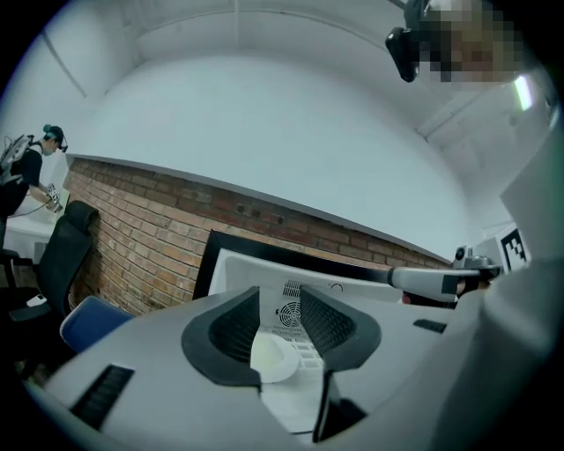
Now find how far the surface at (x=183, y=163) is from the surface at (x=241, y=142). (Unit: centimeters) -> around 26.4 centimeters
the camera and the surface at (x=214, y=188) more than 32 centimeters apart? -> yep
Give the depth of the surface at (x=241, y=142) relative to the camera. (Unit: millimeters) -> around 510 millimeters
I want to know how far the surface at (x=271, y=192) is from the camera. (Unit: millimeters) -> around 491 millimeters
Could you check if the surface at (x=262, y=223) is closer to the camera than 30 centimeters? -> nope
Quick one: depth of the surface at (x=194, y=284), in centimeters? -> around 49.7 centimeters
